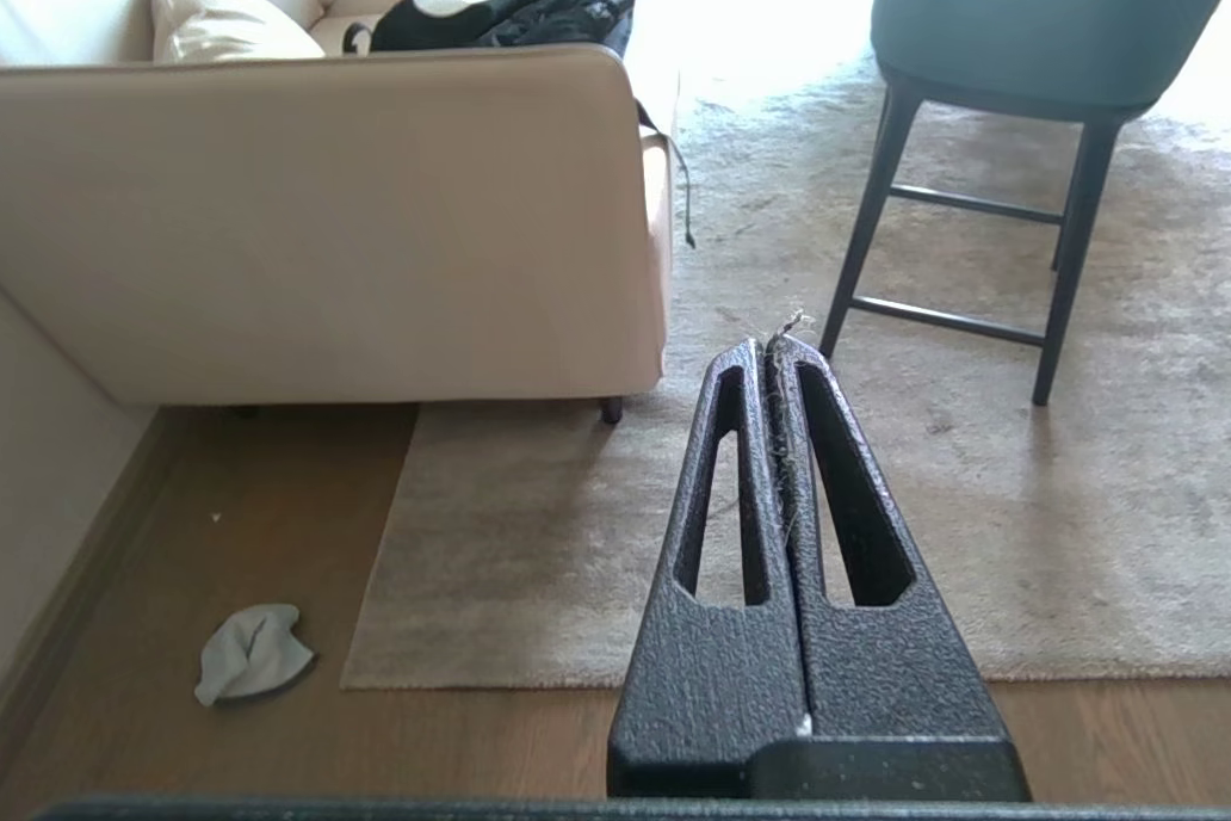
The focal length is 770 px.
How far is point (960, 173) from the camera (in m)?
1.73
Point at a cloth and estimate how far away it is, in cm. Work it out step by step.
Pixel: (252, 650)
Edge pixels: (232, 614), (262, 693)
Apparent size = sqrt((262 - 232)^2 + (693 - 614)^2) = 85 px
True size ≈ 11.4 cm
Distance from the camera = focal length * true size / apparent size = 770 * 11.4 / 85 = 103.3 cm
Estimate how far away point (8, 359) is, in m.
1.01
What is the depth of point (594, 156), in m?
0.84
